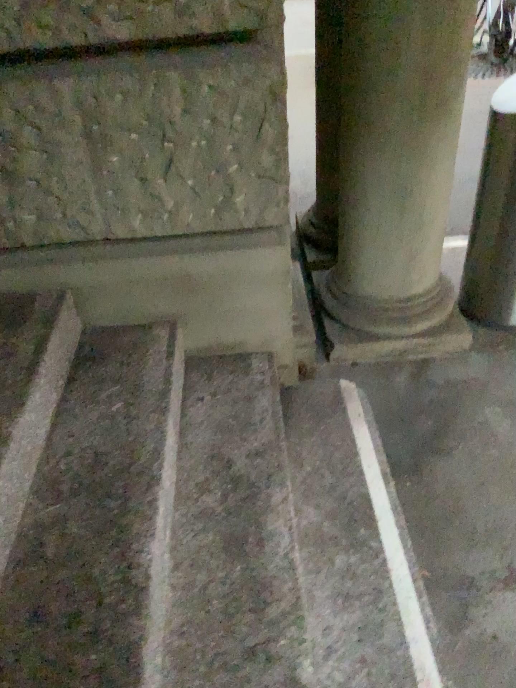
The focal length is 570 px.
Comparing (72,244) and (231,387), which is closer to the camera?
(72,244)

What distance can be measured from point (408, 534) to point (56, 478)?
101 centimetres

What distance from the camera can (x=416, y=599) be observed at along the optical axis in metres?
1.41

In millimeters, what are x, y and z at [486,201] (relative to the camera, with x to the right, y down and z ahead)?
(912, -536, 2260)

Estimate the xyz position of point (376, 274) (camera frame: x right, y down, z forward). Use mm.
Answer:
(469, -246, 2236)

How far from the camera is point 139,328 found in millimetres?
1844

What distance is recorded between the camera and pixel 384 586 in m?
1.44

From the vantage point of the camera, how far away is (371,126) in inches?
75.6

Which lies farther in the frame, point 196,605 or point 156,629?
point 196,605

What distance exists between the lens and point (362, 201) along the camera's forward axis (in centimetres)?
211

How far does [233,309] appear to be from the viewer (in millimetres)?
1859

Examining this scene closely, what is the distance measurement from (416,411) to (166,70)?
1411 mm

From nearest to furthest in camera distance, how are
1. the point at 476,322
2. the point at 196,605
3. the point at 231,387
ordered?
1. the point at 196,605
2. the point at 231,387
3. the point at 476,322

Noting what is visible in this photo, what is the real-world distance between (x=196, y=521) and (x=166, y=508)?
0.41 feet

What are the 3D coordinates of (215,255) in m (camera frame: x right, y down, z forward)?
(-0.13, -0.25, 1.74)

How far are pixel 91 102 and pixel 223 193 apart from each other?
41 cm

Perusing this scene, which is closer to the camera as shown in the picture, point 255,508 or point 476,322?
point 255,508

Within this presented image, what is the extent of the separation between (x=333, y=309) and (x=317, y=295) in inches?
4.2

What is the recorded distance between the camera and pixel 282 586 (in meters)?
1.29

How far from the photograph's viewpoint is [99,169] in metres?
1.53

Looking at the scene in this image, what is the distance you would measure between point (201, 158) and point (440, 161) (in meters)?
0.91

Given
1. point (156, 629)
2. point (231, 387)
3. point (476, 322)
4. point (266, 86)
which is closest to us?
point (156, 629)

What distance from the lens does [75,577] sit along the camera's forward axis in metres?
1.17
